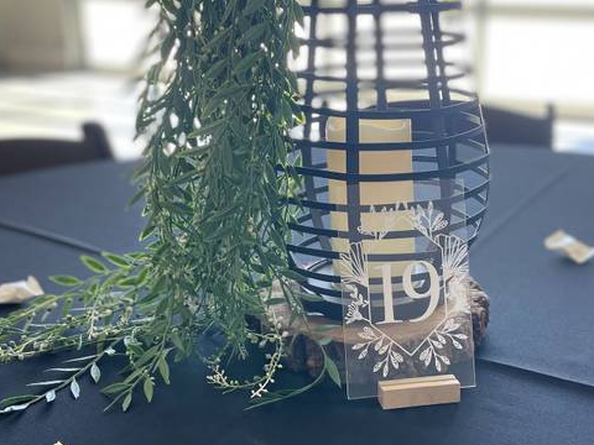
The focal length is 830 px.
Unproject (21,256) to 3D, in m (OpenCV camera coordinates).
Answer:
(-0.37, 0.04, 1.16)

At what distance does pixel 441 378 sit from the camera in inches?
30.9

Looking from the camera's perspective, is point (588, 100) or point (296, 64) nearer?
point (296, 64)

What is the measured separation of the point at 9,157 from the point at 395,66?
3.06 feet

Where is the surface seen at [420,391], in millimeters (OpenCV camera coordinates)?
(116, 158, 779)

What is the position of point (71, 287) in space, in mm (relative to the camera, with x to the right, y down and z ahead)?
(-269, 77, 1028)

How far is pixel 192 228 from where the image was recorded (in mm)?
769

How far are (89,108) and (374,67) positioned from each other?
16.8ft

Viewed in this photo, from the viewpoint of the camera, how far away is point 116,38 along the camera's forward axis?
7.38 metres

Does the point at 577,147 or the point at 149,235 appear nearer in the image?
the point at 149,235

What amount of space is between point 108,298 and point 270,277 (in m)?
0.22

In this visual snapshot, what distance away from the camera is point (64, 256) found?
1.16 meters

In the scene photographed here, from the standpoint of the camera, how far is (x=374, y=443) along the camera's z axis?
2.39 ft

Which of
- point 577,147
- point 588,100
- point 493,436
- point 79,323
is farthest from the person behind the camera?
point 588,100

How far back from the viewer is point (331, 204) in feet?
2.61

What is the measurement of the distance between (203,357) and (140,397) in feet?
0.23

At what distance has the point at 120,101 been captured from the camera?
20.0ft

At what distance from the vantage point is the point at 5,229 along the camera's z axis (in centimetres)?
125

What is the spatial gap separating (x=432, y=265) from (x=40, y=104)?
5.62 metres

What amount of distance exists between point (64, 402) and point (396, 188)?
14.8 inches

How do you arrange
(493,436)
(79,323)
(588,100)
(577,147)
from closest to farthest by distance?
(493,436), (79,323), (577,147), (588,100)

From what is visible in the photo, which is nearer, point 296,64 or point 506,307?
point 296,64

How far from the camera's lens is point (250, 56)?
0.71 m
